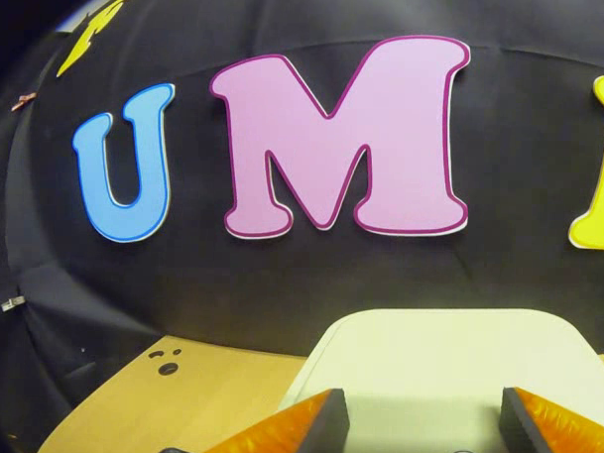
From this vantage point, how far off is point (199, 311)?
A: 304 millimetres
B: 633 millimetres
B

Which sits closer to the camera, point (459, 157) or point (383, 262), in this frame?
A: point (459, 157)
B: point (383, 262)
A

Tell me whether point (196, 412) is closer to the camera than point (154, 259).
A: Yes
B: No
A

